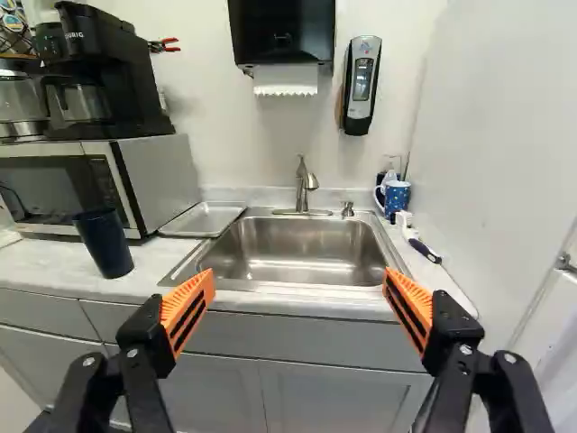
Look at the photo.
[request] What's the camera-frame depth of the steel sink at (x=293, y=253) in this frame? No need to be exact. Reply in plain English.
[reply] 0.93 m.
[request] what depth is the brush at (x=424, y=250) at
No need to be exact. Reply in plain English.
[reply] The depth is 0.61 m.
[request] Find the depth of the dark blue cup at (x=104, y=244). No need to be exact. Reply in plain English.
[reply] Maybe 0.50 m.
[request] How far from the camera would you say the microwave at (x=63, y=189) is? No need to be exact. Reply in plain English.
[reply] 0.62 m from the camera.
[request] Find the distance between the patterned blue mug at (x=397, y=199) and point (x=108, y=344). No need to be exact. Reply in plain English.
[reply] Around 1.02 m, point to point.
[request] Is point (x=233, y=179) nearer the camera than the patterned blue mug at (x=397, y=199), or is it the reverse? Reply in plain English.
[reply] Looks like the patterned blue mug at (x=397, y=199).
